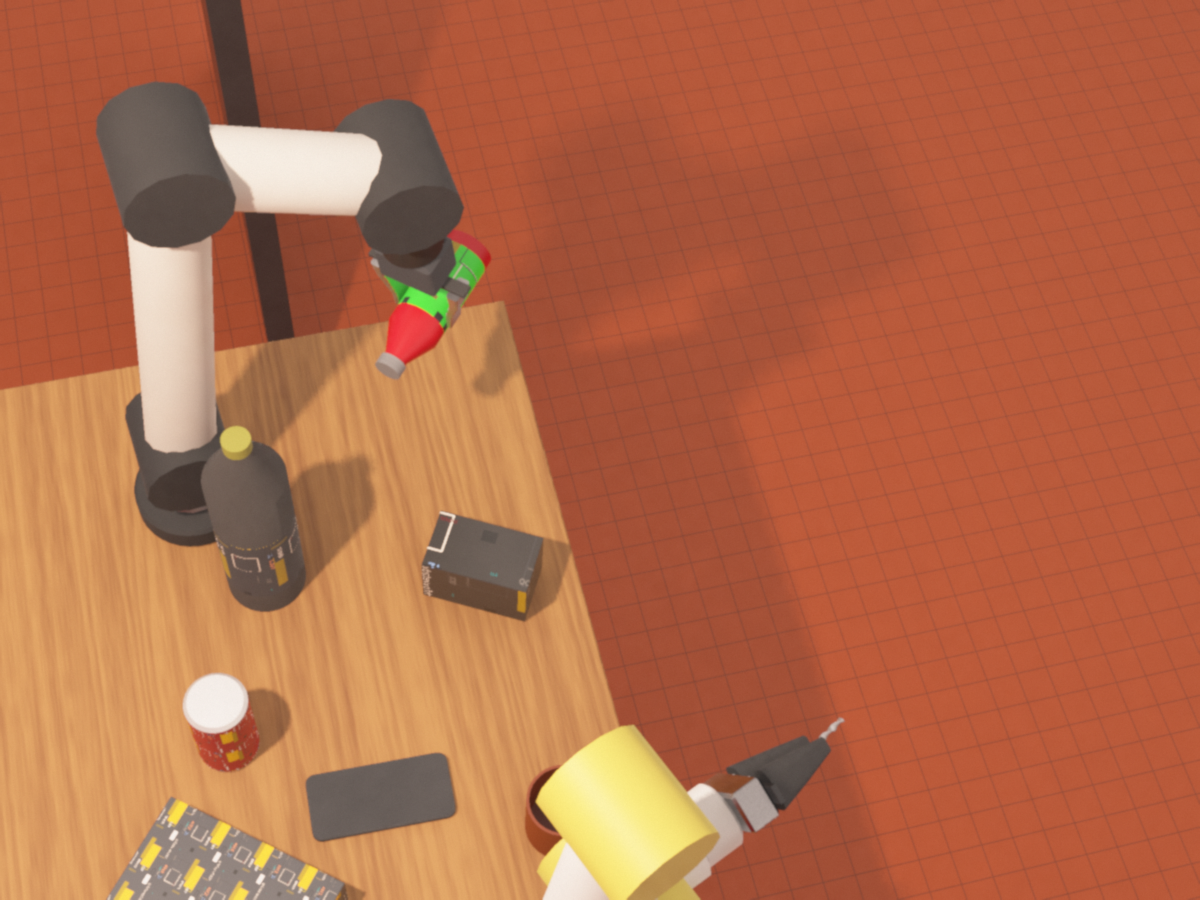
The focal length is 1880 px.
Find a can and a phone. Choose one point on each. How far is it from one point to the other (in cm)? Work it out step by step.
Can: at (221, 722), depth ≈ 191.5 cm
Phone: at (380, 796), depth ≈ 200.2 cm
Difference across the image ≈ 17.8 cm
Depth difference = 200.2 − 191.5 = 8.7 cm
Distance = √(difference across the image² + depth difference²) = √(17.8² + 8.7²) = 19.8 cm
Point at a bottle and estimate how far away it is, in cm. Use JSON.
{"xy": [428, 311], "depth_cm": 198.6}
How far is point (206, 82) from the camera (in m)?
3.616
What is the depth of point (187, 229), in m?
1.677
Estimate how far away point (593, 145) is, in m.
3.589
